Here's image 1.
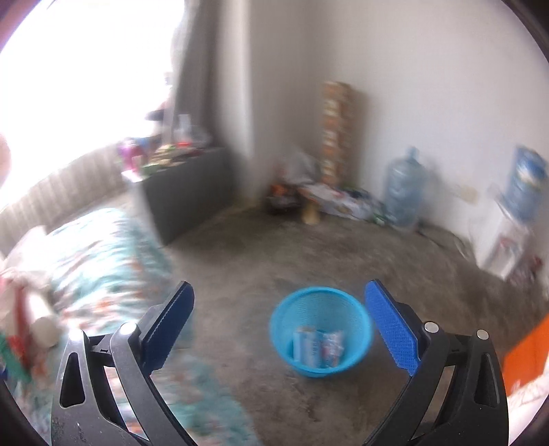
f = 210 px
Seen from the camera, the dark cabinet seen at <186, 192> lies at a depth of 106.5cm.
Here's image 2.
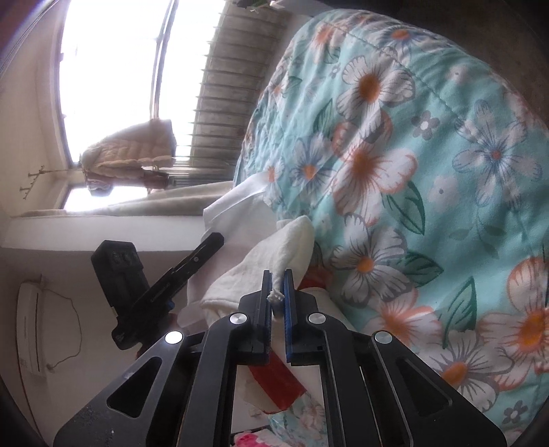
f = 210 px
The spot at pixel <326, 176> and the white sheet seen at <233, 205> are 11.5cm apart.
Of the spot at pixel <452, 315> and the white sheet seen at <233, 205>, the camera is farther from the white sheet seen at <233, 205>.
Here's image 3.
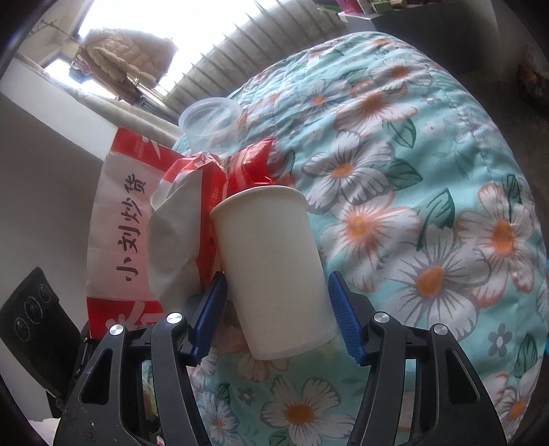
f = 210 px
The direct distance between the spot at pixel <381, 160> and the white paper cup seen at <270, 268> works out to 10.4cm.
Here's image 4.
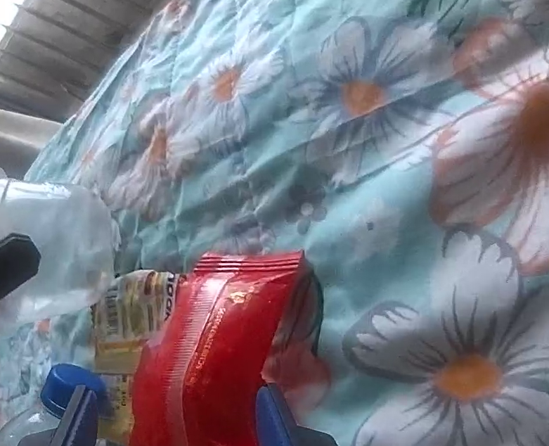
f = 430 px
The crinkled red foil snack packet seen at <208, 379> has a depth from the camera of 12.2cm.
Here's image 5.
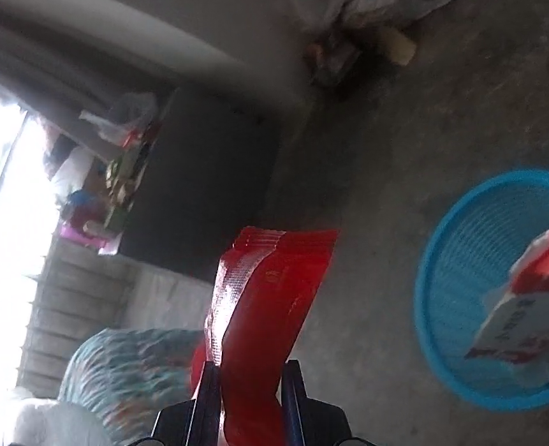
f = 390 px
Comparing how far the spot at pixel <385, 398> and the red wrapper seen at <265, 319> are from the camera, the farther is the spot at pixel <385, 398>.
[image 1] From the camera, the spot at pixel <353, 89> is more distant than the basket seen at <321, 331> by 53.8cm.
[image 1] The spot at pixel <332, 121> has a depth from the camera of 113.4cm.
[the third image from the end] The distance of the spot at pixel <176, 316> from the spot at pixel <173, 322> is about 0.5cm.
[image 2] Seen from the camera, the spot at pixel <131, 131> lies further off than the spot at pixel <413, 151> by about 129.5cm.
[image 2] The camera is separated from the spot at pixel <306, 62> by 19.9cm.
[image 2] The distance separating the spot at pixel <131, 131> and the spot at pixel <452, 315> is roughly 213.0cm.
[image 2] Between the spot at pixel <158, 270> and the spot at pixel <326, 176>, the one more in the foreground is the spot at pixel <326, 176>.
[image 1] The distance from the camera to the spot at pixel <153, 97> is 117.1cm.
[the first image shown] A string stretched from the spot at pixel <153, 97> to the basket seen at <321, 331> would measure 178.3cm.
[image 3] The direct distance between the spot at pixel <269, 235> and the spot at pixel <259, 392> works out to 12.5cm.
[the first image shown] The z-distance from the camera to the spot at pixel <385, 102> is 104.3cm.
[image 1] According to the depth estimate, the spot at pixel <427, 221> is 116.8cm from the camera.
